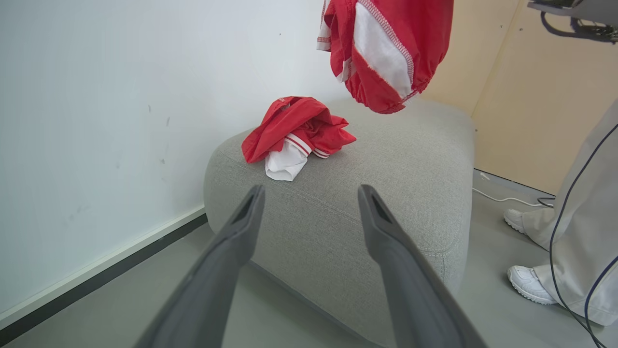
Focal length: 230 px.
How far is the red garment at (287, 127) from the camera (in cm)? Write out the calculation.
True span ≈ 17.8 cm
Edge pixels: (253, 130), (347, 124)
Span in pixels = √((347 - 253)² + (130 - 124)²) = 94 px
Distance = focal length × true span / span in pixels = 230 × 17.8 / 94 = 43.6 cm
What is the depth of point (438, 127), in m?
0.733
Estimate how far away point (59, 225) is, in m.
0.413
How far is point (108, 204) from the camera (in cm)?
47.7
